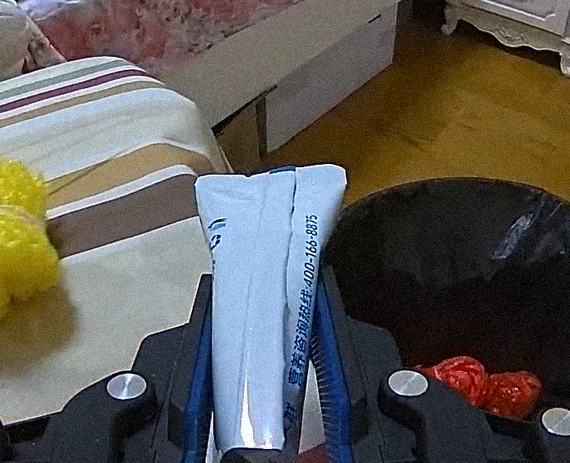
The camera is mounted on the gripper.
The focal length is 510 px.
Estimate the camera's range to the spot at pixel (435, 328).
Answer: ~0.371 meters
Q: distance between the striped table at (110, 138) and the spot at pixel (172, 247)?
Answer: ~0.099 meters
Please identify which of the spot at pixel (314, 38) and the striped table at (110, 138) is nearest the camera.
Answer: the striped table at (110, 138)
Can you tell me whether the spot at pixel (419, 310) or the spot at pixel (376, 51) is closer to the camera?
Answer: the spot at pixel (419, 310)
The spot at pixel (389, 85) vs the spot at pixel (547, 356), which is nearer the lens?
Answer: the spot at pixel (547, 356)
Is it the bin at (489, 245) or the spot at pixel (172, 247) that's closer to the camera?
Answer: the spot at pixel (172, 247)
